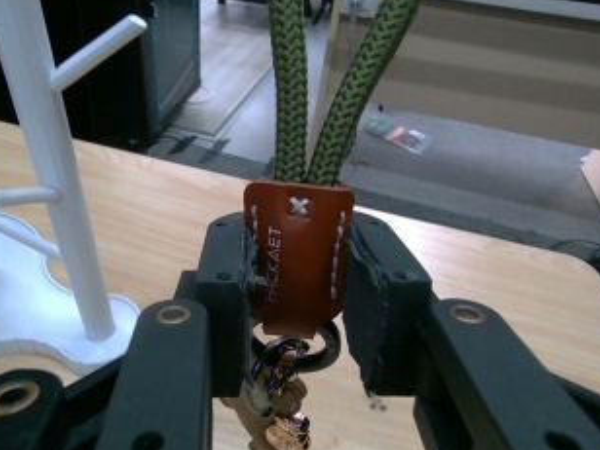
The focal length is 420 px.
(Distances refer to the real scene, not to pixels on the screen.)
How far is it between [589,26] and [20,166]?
1.418m

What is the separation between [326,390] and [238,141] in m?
1.614

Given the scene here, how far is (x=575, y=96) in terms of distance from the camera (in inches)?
52.74

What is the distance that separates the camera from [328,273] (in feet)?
0.311

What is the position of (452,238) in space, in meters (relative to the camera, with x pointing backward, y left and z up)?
(-0.429, -0.148, -0.013)

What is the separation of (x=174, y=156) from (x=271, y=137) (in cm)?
44.7

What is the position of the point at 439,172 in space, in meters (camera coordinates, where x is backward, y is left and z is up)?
(-1.812, -0.571, 0.218)

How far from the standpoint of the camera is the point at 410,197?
1.649 metres

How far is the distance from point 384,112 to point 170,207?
76.21 inches

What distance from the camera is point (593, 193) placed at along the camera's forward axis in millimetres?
1842

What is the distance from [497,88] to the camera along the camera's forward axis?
1.363 metres

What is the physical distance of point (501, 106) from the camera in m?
1.395

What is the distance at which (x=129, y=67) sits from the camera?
4.726 ft

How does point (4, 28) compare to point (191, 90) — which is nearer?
point (4, 28)

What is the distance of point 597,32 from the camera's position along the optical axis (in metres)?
1.223

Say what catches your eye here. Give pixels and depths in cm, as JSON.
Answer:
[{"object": "side peg", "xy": [96, 53], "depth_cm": 16.5}]

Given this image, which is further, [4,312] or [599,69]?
[599,69]

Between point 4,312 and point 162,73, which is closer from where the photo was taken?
point 4,312
